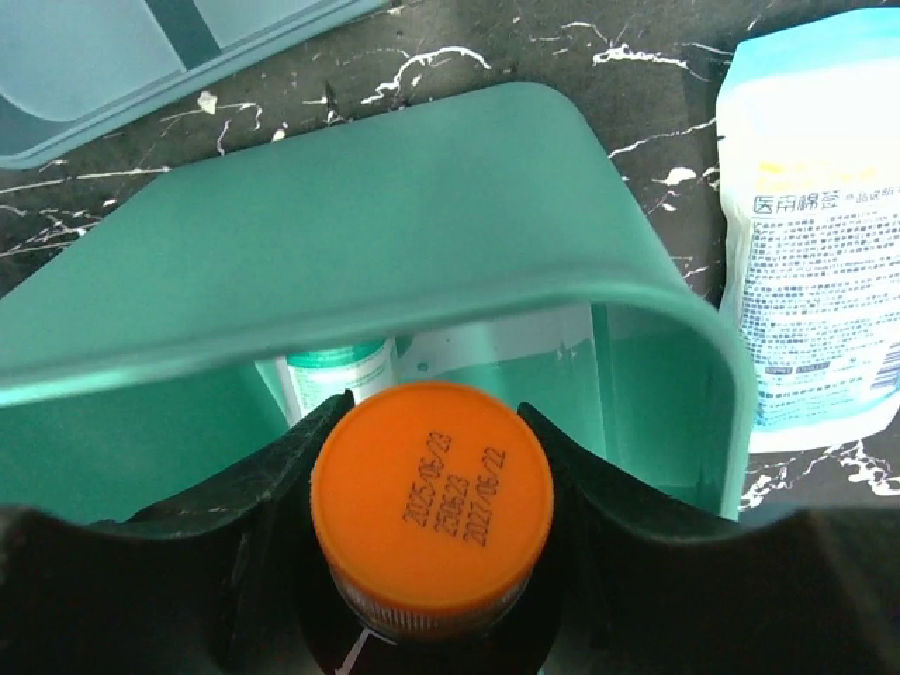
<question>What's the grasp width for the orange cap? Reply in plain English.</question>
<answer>About 3.0 cm.</answer>
